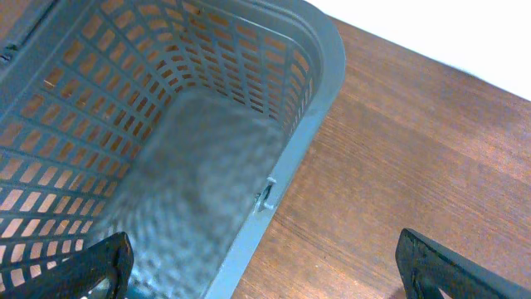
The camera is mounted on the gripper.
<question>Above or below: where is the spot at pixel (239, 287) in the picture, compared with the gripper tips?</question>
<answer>below</answer>
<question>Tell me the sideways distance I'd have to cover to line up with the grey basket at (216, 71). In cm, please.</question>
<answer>7.8 cm left</answer>
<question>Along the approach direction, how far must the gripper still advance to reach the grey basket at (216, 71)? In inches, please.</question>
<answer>around 14.1 in</answer>
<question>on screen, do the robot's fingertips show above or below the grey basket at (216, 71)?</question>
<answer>below</answer>
